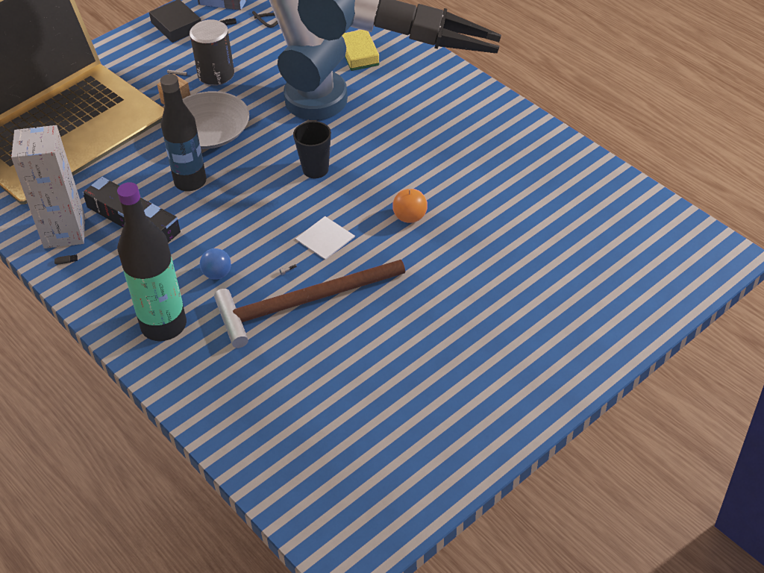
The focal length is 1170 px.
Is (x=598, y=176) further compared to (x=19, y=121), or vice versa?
(x=19, y=121)

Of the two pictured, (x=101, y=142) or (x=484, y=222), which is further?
(x=101, y=142)

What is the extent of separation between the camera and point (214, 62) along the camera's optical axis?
227.6cm

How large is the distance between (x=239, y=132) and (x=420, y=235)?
412 millimetres

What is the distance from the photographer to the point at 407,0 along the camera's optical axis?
3.694 metres

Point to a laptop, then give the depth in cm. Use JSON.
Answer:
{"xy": [62, 88], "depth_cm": 231.3}

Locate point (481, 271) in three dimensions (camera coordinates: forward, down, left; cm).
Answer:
(196.5, -2.5, -16.8)

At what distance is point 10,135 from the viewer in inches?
87.50

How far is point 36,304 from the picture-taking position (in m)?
2.883

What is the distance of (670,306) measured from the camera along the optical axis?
6.237ft

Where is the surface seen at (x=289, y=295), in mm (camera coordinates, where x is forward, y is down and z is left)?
(1910, 14, 151)

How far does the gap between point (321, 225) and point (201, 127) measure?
0.360m

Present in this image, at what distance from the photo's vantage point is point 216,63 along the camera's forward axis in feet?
7.482

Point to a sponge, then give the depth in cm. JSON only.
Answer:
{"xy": [360, 50], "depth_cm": 233.8}

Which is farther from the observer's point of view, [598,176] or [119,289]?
[598,176]

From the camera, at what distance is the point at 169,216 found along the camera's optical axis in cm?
202.2

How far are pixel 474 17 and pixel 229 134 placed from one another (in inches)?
63.58

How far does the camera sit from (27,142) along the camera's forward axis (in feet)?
6.232

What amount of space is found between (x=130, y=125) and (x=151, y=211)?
10.93 inches
